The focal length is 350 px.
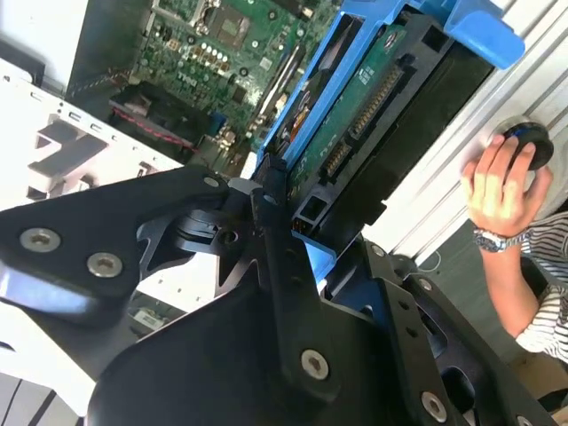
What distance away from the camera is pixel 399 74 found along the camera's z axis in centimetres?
10.1

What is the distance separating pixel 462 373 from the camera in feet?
0.319

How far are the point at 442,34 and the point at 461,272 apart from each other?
6.381 feet

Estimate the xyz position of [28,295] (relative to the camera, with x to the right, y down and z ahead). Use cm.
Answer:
(-4.6, 1.5, 6.3)

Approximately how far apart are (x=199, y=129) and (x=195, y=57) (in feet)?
0.371

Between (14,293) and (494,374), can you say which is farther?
(494,374)

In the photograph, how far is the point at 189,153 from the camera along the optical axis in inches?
14.70

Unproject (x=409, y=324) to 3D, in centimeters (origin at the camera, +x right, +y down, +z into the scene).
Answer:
(3.3, 3.0, 9.1)

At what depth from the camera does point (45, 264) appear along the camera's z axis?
64 millimetres

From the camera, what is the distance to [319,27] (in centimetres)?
42.5

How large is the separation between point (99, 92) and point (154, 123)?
3.86 inches

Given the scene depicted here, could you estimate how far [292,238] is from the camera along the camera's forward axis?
102mm

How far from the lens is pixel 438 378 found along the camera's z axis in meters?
0.079

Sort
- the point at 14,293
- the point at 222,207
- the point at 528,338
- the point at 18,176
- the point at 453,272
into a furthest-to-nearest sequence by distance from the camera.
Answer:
1. the point at 453,272
2. the point at 528,338
3. the point at 18,176
4. the point at 222,207
5. the point at 14,293

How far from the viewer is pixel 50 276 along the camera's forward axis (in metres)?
0.062

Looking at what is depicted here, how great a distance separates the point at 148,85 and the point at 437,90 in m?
0.389

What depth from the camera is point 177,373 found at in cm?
6.1

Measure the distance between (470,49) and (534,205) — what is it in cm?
50.2

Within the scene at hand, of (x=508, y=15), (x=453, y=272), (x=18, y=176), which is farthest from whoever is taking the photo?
(x=453, y=272)

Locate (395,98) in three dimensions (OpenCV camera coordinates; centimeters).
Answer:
(3.3, -3.3, 10.3)

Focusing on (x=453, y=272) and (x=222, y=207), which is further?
(x=453, y=272)

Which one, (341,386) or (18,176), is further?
(18,176)

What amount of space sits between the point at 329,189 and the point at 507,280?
2.073 feet
